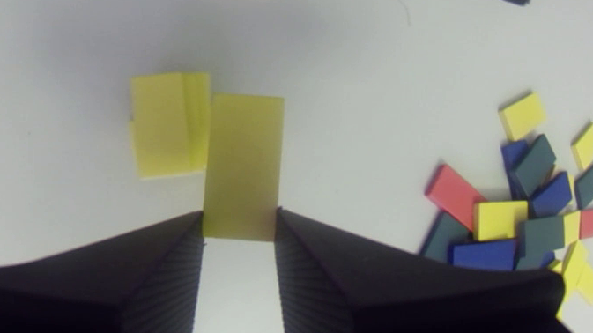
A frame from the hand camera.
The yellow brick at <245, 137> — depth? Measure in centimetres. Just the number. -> 13.4
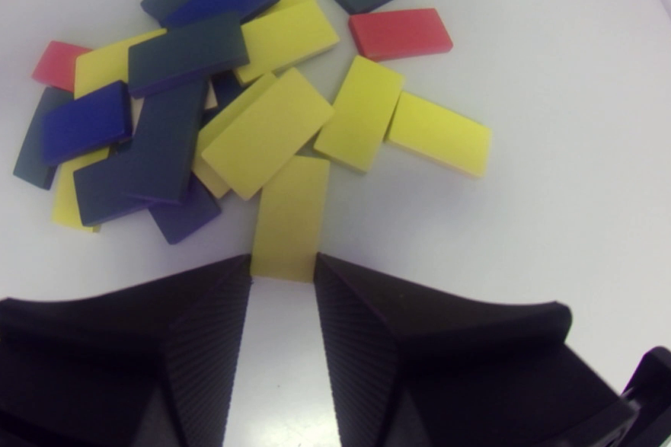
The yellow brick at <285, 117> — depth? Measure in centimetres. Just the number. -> 11.1
